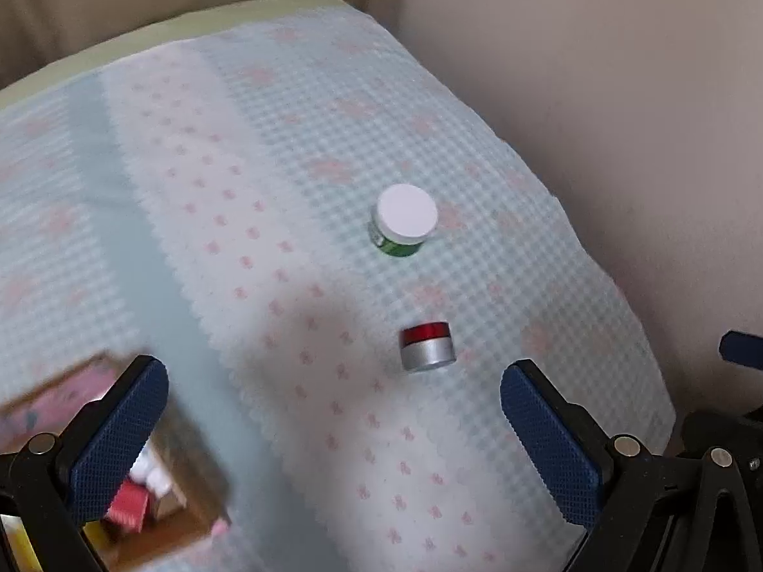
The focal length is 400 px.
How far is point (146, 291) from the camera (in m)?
0.399
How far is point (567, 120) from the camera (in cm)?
59.9
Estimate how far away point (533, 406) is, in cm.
8.7
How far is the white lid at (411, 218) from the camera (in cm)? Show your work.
Real span: about 6.7 cm
Opposite edges: (382, 192), (428, 234)
Apparent span = sqrt((428 - 382)^2 + (234 - 192)^2) = 62 px
Distance from the camera = focal length * real span / apparent span = 400 * 6.7 / 62 = 43.2 cm
